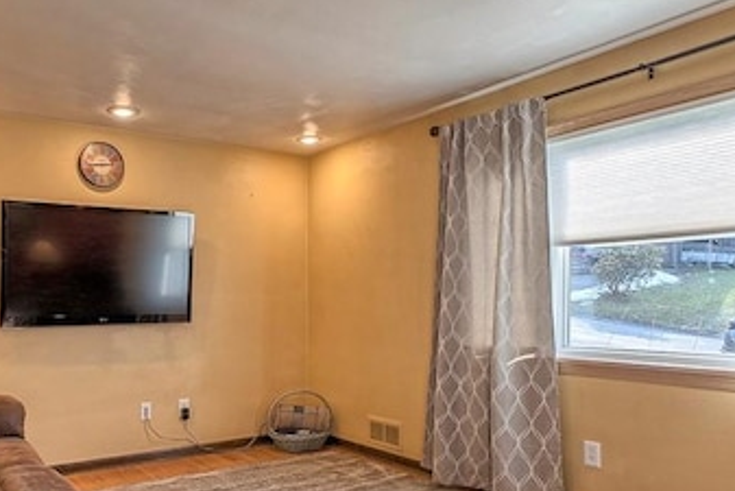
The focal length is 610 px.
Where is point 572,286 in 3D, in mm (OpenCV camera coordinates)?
(1039, 242, 3509)

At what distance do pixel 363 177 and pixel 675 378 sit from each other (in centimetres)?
242

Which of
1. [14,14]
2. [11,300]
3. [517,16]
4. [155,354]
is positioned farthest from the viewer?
[155,354]

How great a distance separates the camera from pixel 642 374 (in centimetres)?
310

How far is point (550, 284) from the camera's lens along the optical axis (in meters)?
3.45

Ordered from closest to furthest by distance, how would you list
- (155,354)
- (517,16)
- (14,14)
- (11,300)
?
(14,14)
(517,16)
(11,300)
(155,354)

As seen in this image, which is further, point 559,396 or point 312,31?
point 559,396

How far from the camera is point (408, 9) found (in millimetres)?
2709

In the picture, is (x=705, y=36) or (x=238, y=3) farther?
(x=705, y=36)

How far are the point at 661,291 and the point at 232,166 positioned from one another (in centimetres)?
292

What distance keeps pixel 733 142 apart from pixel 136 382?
11.6 feet

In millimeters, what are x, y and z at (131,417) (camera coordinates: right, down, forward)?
(-1647, 1205, 3974)

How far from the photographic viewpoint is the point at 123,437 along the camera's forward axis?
3914 millimetres

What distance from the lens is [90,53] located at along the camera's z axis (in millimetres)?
2854

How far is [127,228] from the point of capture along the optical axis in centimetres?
396

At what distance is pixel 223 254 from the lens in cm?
454

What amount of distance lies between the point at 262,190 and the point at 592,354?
8.64 feet

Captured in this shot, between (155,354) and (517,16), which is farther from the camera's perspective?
(155,354)

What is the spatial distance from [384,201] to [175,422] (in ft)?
7.15

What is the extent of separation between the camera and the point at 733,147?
299 cm

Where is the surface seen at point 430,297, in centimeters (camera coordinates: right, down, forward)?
(37, 35, 409)

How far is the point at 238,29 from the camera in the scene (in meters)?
2.75

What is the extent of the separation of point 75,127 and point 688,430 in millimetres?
3805
